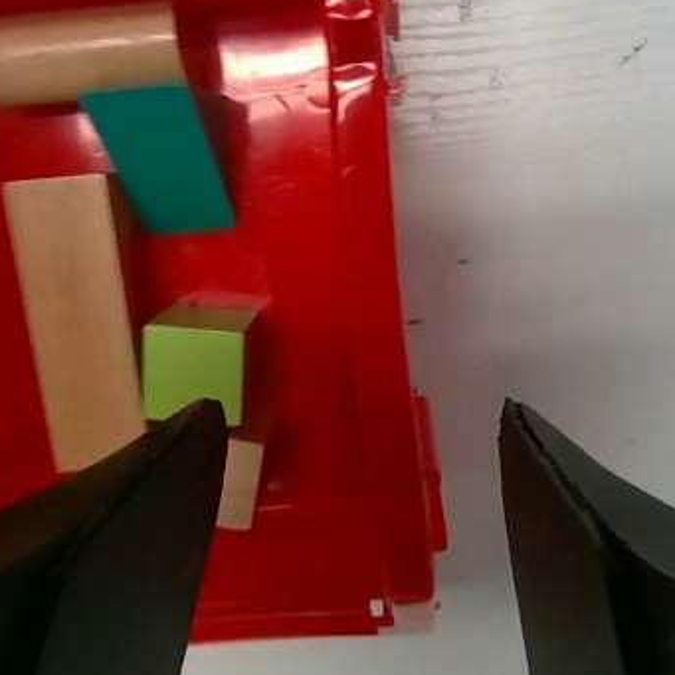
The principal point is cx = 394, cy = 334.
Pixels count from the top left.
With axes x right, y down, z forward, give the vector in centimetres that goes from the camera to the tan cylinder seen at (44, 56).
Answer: (-8.0, -6.4, 17.6)
